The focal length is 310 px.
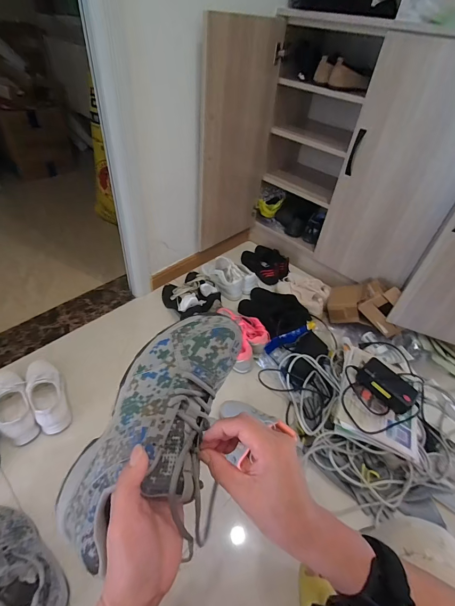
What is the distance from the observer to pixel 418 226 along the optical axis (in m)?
1.05

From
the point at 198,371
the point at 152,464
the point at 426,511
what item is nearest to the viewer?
the point at 152,464

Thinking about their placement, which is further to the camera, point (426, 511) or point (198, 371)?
point (426, 511)

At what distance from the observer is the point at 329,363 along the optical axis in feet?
3.36

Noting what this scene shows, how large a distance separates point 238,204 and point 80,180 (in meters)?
1.55

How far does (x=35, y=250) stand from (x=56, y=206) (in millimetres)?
487

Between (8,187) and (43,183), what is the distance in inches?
9.14

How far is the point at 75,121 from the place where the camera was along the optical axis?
2168 millimetres

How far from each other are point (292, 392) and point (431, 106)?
3.098ft

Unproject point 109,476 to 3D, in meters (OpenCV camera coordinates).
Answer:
(-0.107, 0.157, 0.277)

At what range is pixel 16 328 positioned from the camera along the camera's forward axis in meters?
1.13

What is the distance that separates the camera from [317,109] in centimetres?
116.3

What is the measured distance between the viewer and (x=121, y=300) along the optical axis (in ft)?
4.08

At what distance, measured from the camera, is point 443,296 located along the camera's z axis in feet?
3.39

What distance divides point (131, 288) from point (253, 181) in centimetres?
73.7

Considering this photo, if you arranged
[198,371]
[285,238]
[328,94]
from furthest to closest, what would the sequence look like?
[285,238] > [328,94] > [198,371]

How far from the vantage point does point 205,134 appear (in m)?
1.04

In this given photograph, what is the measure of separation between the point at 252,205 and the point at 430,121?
2.494ft

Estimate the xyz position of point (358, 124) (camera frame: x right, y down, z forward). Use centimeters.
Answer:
(44.0, -59.7, 102.6)

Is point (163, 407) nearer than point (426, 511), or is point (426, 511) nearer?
point (163, 407)

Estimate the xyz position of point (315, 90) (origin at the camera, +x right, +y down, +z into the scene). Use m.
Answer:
(0.323, -0.778, 1.122)

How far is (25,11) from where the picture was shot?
1.75 m

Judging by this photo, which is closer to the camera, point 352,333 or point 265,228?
point 352,333
